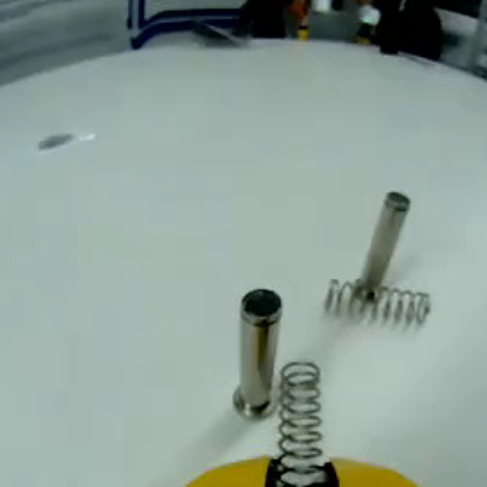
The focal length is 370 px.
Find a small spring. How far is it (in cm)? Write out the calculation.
Position in the image: (397, 305)
Edges: (326, 295), (431, 310)
Size in pixels = sqrt((431 - 326)^2 + (310 - 295)^2) = 106 px
Real size: about 5.5 cm
Distance = focal length * real size / size in pixels = 370 * 5.5 / 106 = 19.2 cm
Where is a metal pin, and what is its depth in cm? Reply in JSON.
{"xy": [394, 214], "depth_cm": 15.3}
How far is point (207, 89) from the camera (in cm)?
45.4
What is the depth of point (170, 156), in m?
0.28
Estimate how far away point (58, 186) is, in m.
0.24
